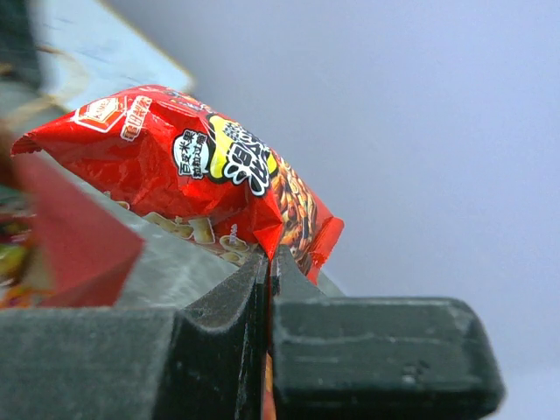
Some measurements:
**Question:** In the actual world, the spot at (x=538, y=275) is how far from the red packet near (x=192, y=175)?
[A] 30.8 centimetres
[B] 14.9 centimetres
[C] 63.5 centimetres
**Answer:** [C] 63.5 centimetres

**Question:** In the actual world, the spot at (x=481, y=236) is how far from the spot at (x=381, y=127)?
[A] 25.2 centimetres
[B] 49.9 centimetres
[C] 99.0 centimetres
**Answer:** [A] 25.2 centimetres

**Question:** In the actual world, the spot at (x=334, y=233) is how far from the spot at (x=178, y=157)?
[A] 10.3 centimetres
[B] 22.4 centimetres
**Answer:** [A] 10.3 centimetres

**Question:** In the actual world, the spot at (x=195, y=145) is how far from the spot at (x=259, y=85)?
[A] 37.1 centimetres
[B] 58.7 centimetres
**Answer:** [B] 58.7 centimetres

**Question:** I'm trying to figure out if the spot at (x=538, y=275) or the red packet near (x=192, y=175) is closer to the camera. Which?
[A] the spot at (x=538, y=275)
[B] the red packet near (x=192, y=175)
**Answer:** [B] the red packet near (x=192, y=175)

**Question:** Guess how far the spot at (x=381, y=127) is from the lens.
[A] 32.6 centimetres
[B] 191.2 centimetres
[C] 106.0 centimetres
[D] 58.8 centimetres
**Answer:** [D] 58.8 centimetres

